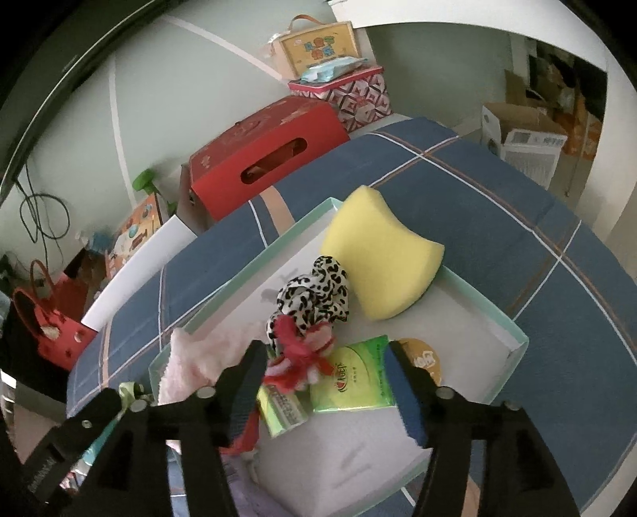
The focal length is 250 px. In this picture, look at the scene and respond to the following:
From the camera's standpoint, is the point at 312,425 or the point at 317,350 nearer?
the point at 317,350

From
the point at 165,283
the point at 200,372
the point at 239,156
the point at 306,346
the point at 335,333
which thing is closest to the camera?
the point at 306,346

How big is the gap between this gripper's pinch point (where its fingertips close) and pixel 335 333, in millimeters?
84

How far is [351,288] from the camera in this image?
0.673 feet

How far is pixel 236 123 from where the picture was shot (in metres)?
0.557

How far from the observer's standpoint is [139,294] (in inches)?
14.95

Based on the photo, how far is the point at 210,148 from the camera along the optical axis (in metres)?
0.515

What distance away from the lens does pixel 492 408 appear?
0.063 metres

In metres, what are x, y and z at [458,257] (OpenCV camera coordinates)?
(0.127, -0.022, 0.204)

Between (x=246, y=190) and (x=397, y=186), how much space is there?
31.6 centimetres

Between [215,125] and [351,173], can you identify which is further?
[215,125]

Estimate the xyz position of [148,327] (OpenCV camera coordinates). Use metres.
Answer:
(-0.282, 0.075, 0.318)

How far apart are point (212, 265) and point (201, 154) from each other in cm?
39.1

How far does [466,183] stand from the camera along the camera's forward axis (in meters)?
0.241

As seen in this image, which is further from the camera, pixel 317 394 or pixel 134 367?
pixel 134 367

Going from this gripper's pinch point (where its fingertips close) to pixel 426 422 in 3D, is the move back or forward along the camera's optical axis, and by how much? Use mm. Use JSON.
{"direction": "back", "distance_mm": 67}

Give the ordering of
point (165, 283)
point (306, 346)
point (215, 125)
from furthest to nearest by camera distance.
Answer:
point (215, 125) → point (165, 283) → point (306, 346)

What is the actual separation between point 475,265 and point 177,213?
48.0cm

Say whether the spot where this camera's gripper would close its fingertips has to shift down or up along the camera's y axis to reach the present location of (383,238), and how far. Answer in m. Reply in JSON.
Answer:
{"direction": "up", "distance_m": 0.068}

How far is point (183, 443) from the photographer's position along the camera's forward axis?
0.048 metres

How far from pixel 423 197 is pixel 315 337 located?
20.2cm

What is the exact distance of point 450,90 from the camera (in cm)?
72.6

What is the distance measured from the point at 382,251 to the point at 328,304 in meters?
0.056

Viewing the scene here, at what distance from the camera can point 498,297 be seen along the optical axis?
0.172 m

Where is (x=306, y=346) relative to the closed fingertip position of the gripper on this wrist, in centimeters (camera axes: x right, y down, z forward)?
(-1.1, 0.5, 2.1)

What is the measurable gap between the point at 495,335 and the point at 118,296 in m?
0.649

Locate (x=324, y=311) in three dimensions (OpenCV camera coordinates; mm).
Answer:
(1, 23, 178)
